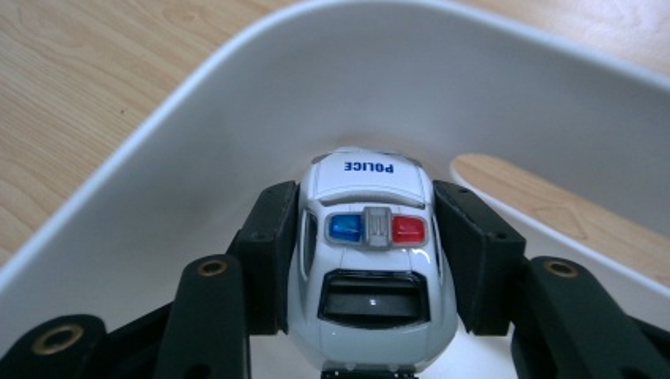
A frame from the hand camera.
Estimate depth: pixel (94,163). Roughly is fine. 23 cm
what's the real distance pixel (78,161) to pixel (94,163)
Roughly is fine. 1 cm
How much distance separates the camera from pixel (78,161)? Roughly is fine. 23 cm
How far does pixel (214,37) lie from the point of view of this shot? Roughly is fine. 26 cm
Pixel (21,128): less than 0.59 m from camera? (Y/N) Y
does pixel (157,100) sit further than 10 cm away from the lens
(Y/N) Y
